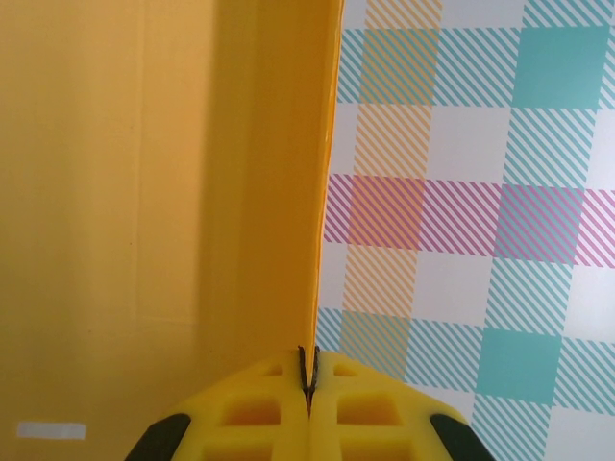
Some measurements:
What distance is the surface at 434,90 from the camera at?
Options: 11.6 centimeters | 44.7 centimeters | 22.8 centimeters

44.7 centimeters

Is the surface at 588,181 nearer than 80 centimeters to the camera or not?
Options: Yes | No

Yes

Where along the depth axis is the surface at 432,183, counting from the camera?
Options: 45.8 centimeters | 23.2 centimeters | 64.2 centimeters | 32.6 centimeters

45.8 centimeters

